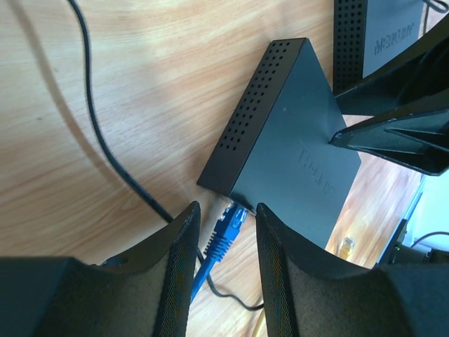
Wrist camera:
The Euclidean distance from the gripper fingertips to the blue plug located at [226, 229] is 0.014 m.
